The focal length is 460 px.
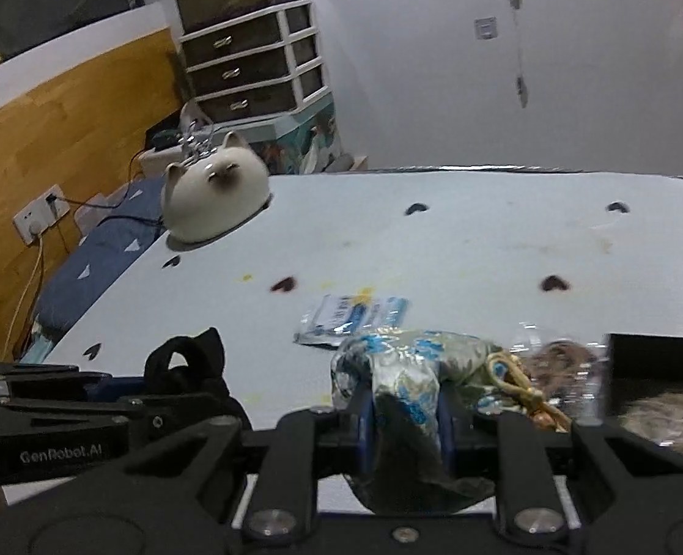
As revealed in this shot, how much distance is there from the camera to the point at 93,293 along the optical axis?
2.903ft

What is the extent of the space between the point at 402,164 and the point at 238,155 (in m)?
0.783

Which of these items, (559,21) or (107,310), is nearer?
(107,310)

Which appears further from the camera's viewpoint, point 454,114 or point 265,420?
point 454,114

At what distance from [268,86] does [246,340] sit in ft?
2.836

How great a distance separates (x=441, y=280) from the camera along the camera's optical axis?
0.461m

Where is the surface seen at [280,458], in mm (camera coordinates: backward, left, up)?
(-75, 11, -31)

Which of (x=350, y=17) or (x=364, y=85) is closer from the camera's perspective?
(x=350, y=17)

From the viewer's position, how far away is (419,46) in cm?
111.3

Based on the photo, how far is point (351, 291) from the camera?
1.588 feet

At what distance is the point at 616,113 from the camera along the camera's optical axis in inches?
38.47

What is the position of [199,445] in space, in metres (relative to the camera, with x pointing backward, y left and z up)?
(-0.083, 0.029, -0.033)

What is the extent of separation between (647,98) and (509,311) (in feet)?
3.111

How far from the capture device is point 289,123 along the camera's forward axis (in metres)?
1.125

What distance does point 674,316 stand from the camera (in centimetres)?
33.0

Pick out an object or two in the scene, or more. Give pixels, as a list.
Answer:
- blue-patterned silky pouch (400, 374)
- tan cord (522, 387)

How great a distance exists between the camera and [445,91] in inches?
45.61

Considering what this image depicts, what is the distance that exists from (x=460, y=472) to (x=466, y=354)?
0.184 feet
